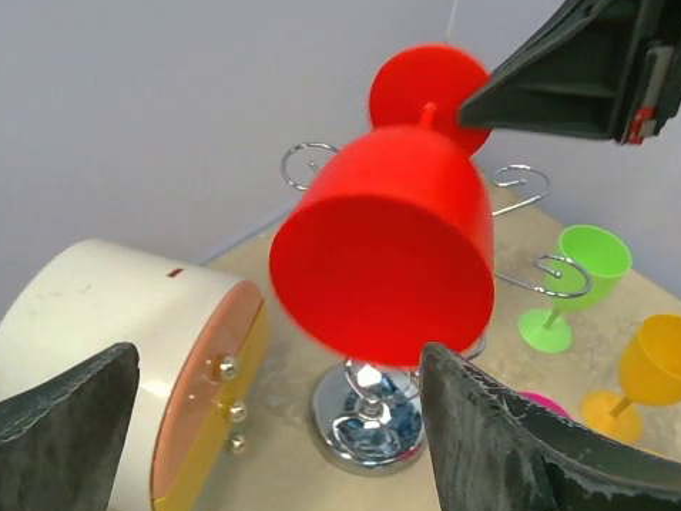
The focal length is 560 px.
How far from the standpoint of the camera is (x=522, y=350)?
76.6 cm

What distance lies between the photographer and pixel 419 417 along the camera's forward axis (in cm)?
66.2

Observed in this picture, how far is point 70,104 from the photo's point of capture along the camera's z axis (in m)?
0.552

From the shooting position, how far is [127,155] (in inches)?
25.10

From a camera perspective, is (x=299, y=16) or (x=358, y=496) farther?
(x=299, y=16)

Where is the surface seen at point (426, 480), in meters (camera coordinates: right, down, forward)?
(0.098, 0.257, 0.633)

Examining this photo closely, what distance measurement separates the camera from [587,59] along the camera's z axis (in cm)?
29.3

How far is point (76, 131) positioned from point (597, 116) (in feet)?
1.641

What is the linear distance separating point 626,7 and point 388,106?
0.128 meters

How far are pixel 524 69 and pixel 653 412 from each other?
59.7 cm

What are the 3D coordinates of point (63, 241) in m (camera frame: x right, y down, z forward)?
(-0.329, -0.017, 0.638)

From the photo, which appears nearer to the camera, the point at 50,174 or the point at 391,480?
the point at 50,174

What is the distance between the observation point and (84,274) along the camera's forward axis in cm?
47.5

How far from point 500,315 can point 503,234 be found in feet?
0.557

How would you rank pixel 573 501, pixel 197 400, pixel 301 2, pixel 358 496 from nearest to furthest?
pixel 573 501
pixel 197 400
pixel 358 496
pixel 301 2

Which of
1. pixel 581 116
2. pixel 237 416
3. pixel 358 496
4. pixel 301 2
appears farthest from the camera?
pixel 301 2

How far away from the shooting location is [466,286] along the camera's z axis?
0.197 m

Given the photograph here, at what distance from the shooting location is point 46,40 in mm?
500

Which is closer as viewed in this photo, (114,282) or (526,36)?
(114,282)

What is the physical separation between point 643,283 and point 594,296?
255mm

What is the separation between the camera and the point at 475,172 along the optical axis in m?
0.234

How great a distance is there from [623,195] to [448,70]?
677 millimetres

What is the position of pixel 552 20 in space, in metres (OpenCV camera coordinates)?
(0.116, -0.129, 0.310)
